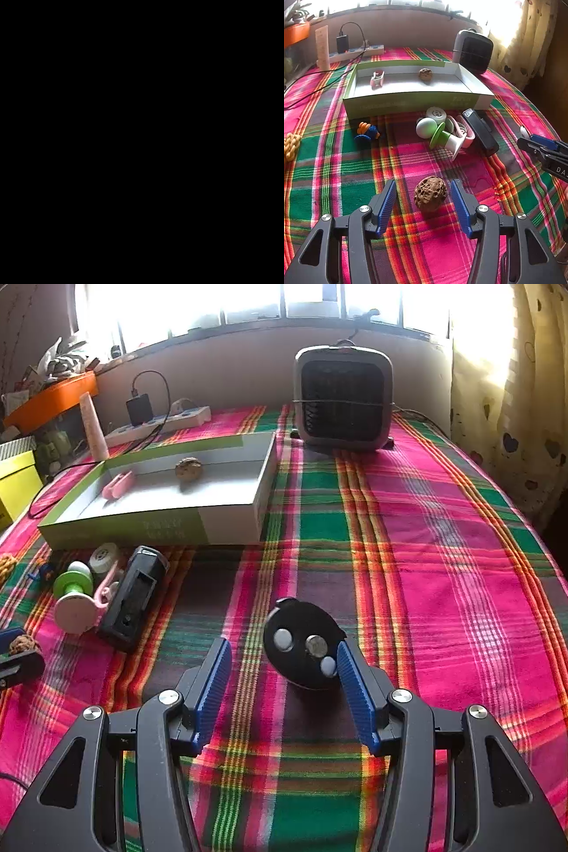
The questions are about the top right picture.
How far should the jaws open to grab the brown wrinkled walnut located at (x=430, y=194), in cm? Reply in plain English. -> Close to 3.1 centimeters.
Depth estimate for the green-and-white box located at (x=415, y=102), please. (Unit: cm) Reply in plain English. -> Somewhere near 17.6 centimeters.
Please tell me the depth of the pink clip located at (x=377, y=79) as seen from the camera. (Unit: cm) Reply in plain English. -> I'd say 21.6 centimeters.
